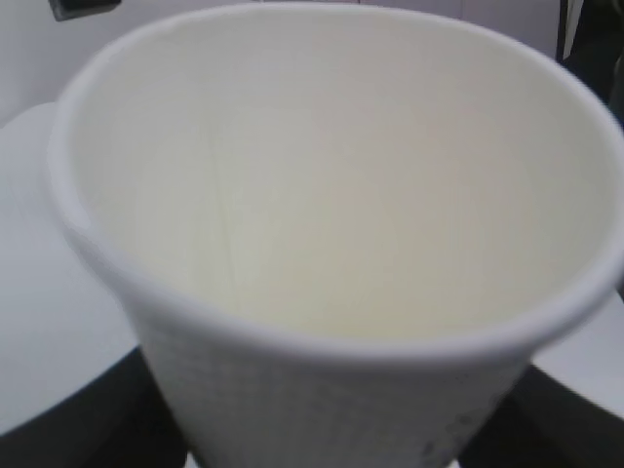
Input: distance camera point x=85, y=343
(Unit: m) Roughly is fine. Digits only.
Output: 0.31
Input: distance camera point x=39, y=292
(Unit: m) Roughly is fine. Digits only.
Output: 0.35
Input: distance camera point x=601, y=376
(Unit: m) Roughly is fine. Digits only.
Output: 0.26
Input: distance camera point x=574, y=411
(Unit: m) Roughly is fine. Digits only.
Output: 0.07
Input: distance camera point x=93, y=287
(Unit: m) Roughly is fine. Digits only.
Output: 0.35
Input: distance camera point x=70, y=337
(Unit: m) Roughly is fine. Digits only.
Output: 0.31
